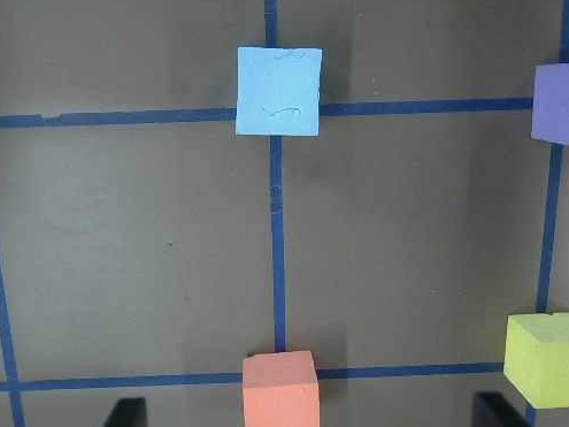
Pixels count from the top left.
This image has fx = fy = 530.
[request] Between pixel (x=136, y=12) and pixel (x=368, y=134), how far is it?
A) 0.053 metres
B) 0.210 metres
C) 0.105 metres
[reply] B
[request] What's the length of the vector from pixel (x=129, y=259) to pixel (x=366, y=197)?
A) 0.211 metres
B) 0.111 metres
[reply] A
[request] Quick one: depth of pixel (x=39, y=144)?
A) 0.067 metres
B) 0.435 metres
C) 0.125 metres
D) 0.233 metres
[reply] B
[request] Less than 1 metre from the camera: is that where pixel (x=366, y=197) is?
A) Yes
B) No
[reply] A
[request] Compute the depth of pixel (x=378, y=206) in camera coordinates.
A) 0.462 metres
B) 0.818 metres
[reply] A
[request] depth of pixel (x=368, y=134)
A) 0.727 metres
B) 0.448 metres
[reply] B
